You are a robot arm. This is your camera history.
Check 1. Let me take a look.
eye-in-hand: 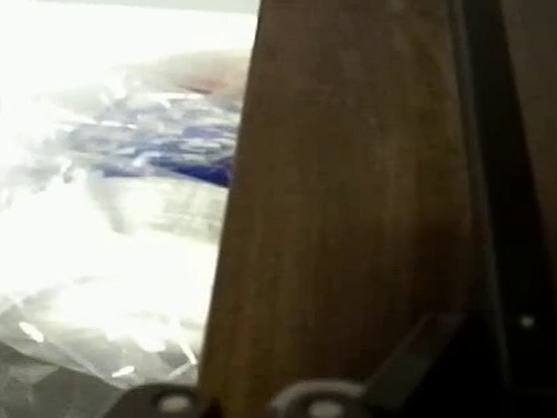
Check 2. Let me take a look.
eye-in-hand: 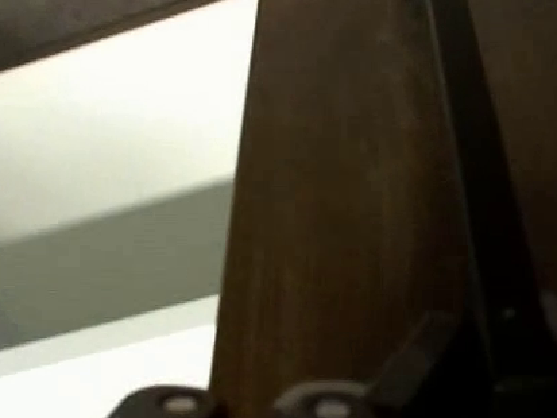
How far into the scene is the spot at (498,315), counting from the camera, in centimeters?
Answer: 14.0 cm
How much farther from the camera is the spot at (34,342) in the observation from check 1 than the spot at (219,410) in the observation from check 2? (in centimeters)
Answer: 13.1 cm
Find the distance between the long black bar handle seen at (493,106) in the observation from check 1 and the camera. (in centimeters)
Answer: 17.8 cm
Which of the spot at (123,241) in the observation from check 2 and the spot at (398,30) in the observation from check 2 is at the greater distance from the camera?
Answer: the spot at (123,241) in the observation from check 2
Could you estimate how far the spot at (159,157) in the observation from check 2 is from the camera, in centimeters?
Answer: 72.2 cm
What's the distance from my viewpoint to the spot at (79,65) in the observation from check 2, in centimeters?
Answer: 67.9 cm
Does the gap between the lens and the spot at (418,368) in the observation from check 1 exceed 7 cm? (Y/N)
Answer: Y
